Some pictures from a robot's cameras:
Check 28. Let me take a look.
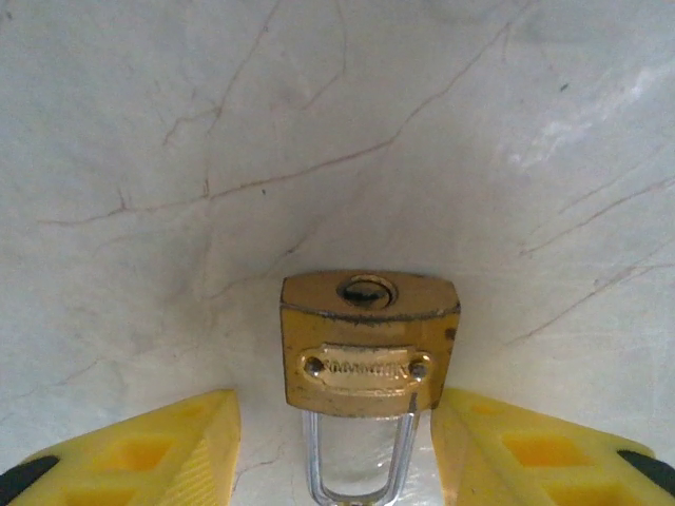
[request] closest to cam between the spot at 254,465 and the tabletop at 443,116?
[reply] tabletop at 443,116
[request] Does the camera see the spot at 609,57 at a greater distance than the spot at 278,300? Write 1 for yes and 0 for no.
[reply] 0
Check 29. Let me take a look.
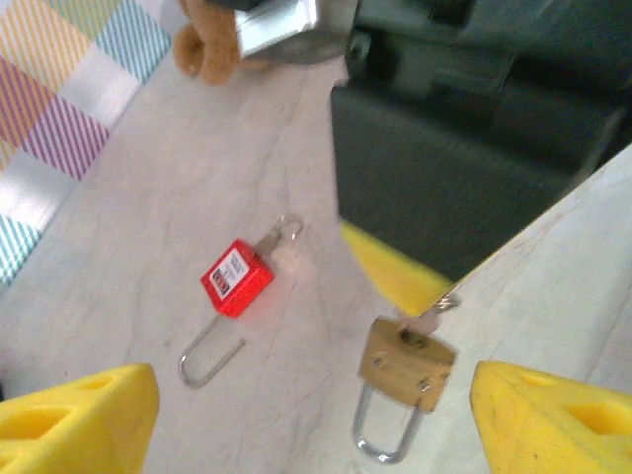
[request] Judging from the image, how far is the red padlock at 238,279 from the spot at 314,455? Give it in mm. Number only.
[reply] 122
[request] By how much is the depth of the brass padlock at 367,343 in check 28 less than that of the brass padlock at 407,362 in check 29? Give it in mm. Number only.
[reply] 60
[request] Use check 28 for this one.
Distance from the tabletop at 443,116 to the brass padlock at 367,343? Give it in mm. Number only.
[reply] 37
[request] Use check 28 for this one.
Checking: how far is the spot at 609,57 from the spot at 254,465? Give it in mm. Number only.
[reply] 115
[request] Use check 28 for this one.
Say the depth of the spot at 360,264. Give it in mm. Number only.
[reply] 74
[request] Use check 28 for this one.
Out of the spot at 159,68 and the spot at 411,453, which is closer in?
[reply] spot at 159,68
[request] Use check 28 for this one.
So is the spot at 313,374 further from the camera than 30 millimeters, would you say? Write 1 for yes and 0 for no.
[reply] 1
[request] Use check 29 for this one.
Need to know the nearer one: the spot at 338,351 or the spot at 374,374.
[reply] spot at 374,374
